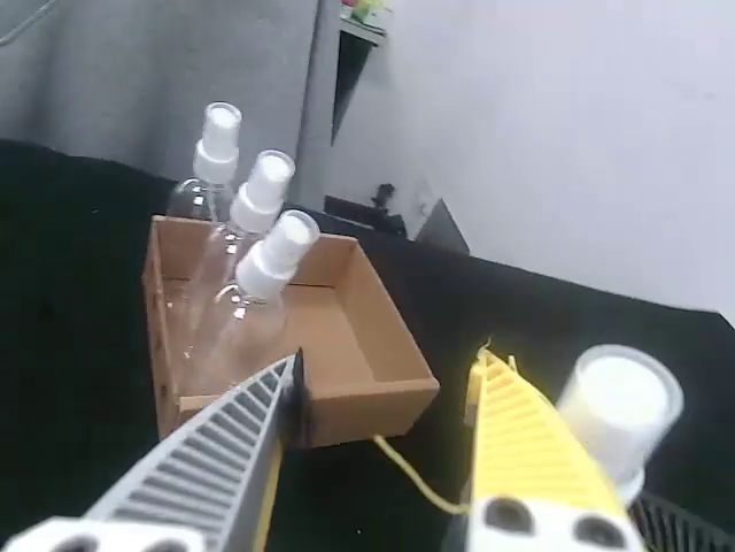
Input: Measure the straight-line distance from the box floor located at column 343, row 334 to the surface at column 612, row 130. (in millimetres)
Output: 861 mm
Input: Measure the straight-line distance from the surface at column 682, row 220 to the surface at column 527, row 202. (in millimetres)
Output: 360 mm
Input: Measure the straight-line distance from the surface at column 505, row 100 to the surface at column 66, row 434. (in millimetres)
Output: 1249 mm
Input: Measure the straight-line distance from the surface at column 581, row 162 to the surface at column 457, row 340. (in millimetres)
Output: 775 mm
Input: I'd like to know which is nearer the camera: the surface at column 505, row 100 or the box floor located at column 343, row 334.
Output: the box floor located at column 343, row 334
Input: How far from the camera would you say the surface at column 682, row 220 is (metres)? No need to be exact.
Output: 0.89 m
